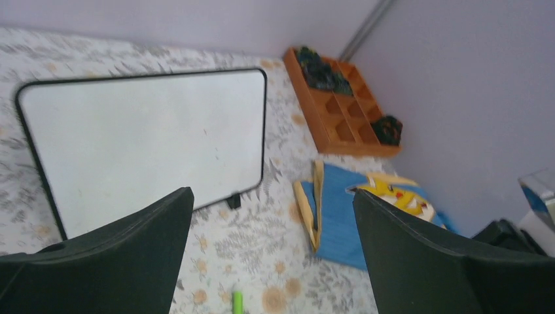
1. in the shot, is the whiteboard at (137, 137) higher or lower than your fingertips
Higher.
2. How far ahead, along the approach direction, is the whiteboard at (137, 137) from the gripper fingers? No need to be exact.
Approx. 0.16 metres.
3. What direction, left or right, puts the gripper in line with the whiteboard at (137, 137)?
Left.
